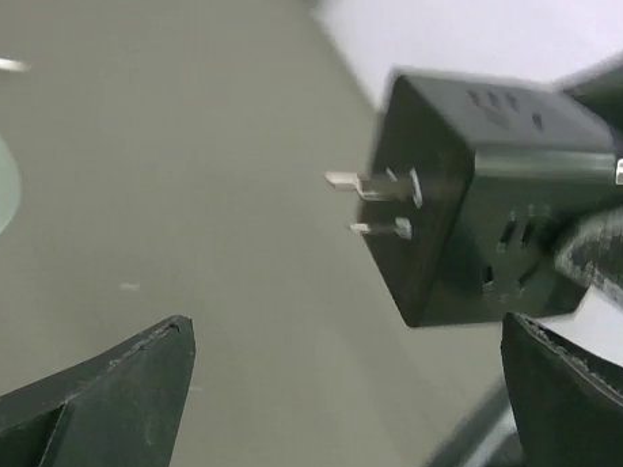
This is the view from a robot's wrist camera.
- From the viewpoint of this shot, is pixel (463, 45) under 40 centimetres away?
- no
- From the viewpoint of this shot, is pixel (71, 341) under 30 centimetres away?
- no
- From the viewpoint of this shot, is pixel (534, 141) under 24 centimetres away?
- yes
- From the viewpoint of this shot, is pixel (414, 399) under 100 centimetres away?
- yes
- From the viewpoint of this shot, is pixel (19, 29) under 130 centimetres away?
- yes
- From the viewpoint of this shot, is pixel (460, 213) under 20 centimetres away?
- yes
